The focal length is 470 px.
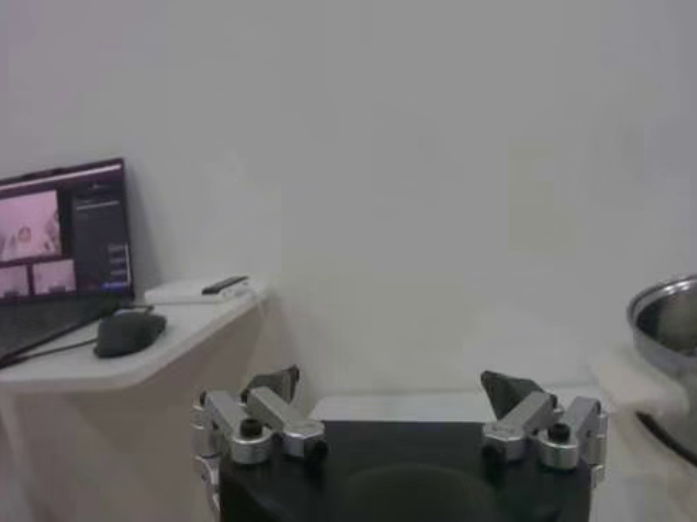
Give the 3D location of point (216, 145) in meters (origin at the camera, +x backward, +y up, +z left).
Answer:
(-0.802, 0.195, 0.222)

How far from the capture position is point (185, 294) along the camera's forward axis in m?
0.774

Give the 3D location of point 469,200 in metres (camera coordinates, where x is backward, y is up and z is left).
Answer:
(-0.696, 0.091, -0.182)

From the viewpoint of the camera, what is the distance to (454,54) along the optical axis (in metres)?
0.668

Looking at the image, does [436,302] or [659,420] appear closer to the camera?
[659,420]

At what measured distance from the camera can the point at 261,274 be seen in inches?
32.08

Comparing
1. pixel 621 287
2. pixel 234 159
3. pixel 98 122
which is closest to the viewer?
pixel 621 287

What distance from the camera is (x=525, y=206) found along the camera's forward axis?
2.209 feet

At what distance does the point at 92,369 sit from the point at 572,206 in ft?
2.136

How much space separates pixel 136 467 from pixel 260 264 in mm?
526

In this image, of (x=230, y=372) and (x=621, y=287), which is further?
(x=230, y=372)

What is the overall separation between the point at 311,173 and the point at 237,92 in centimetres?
18.3

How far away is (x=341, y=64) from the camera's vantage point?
2.358 ft

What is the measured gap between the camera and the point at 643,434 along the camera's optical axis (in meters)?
0.337

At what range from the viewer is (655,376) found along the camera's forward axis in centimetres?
31.2

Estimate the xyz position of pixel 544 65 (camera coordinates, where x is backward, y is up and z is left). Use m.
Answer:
(-0.634, 0.272, -0.273)

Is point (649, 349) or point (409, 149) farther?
point (409, 149)

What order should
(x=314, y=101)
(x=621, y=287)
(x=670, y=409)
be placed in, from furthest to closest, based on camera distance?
(x=314, y=101), (x=621, y=287), (x=670, y=409)

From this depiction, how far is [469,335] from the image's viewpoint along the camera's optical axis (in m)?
0.729

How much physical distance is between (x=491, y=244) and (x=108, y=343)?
53.2cm

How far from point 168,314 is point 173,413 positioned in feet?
0.972

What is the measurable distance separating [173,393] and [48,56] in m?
0.661

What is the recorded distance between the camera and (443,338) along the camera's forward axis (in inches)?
29.18
